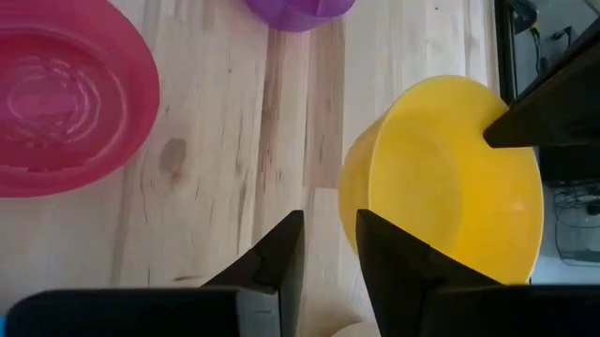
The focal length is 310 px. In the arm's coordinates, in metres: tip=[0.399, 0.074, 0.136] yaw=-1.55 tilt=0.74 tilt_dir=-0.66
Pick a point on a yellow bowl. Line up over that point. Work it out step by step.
Yellow bowl: pixel (451, 187)
Going straight down, the gripper lands at: (225, 225)
Offset right in the picture ≈ 0.111 m
Offset up in the picture ≈ 0.025 m
Picture right, in the arm's axes = (cos(yaw), sin(yaw)) = (cos(-1.55), sin(-1.55)) = (0.021, -1.000)
Picture up, in the arm's axes = (-sin(yaw), cos(yaw)) = (1.000, 0.021)
Move = offset right × picture right + offset up × picture up = 0.111 × (0.021, -1.000) + 0.025 × (1.000, 0.021) = (0.027, -0.110) m
New position = tip + move = (0.399, 0.074) + (0.027, -0.110) = (0.426, -0.036) m
Length of the move = √(0.027² + (-0.110)²) = 0.113 m
Lined up before the move (within 0.02 m)? 0.113 ≥ 0.02, so no
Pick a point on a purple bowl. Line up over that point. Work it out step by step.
Purple bowl: pixel (292, 15)
Going straight down, the gripper lands at: (225, 225)
Offset right in the picture ≈ 0.038 m
Offset up in the picture ≈ 0.176 m
Picture right, in the arm's axes = (cos(yaw), sin(yaw)) = (cos(-1.55), sin(-1.55)) = (0.021, -1.000)
Picture up, in the arm's axes = (-sin(yaw), cos(yaw)) = (1.000, 0.021)
Move = offset right × picture right + offset up × picture up = 0.038 × (0.021, -1.000) + 0.176 × (1.000, 0.021) = (0.177, -0.034) m
New position = tip + move = (0.399, 0.074) + (0.177, -0.034) = (0.576, 0.040) m
Length of the move = √(0.177² + (-0.034)²) = 0.180 m
Lined up before the move (within 0.02 m)? 0.180 ≥ 0.02, so no
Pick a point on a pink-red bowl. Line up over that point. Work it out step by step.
Pink-red bowl: pixel (80, 90)
Going straight down, the gripper lands at: (225, 225)
Offset right in the picture ≈ -0.101 m
Offset up in the picture ≈ 0.083 m
Picture right, in the arm's axes = (cos(yaw), sin(yaw)) = (cos(-1.55), sin(-1.55)) = (0.021, -1.000)
Picture up, in the arm's axes = (-sin(yaw), cos(yaw)) = (1.000, 0.021)
Move = offset right × picture right + offset up × picture up = -0.101 × (0.021, -1.000) + 0.083 × (1.000, 0.021) = (0.081, 0.103) m
New position = tip + move = (0.399, 0.074) + (0.081, 0.103) = (0.480, 0.177) m
Length of the move = √(0.081² + 0.103²) = 0.131 m
Lined up before the move (within 0.02 m)? 0.131 ≥ 0.02, so no
